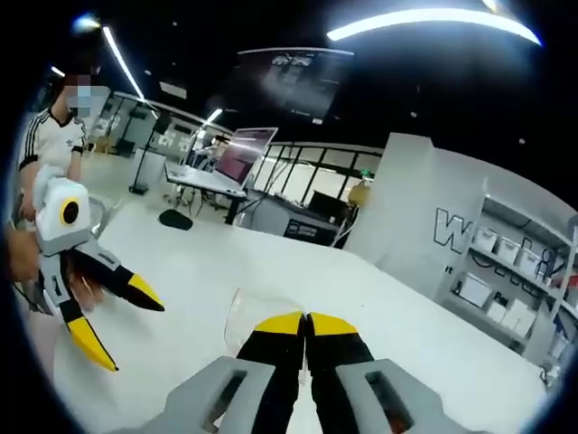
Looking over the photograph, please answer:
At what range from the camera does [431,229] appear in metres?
2.16

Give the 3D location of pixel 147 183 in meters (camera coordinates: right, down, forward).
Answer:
(-2.771, -0.748, 2.571)

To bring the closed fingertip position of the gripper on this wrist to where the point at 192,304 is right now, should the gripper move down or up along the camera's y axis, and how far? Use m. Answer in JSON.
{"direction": "down", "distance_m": 0.059}

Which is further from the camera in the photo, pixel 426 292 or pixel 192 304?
pixel 426 292

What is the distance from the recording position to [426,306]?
2.100 feet

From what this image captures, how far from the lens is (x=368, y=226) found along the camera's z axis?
2776mm

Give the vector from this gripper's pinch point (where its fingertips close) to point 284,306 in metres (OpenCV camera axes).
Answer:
(-0.042, 0.096, 0.207)

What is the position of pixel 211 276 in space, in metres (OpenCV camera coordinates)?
(-0.167, 0.096, 0.324)

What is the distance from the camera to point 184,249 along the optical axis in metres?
0.36

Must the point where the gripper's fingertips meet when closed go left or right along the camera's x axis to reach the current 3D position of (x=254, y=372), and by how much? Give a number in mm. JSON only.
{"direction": "left", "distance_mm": 27}

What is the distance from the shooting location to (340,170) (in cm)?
413.8

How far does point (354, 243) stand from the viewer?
113.44 inches

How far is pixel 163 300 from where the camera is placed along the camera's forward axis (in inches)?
7.85

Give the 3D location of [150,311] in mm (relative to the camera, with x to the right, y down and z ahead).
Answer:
(-191, 109, 167)

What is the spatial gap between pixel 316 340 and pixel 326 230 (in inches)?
105.01

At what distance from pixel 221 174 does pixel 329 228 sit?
215.6cm

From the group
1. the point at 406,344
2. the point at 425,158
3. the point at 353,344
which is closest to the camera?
the point at 353,344

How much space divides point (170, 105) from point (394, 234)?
630.3 cm

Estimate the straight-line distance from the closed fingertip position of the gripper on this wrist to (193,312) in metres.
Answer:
0.19

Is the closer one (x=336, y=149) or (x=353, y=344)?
(x=353, y=344)

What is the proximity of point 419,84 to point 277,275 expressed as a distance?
2.57m

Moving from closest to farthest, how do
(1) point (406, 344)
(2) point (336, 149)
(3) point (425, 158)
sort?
(1) point (406, 344)
(3) point (425, 158)
(2) point (336, 149)

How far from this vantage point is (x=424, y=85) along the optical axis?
144.9 centimetres

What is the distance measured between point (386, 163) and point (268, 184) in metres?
3.63

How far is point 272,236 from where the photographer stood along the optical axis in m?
0.80

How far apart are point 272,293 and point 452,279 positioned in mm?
2421
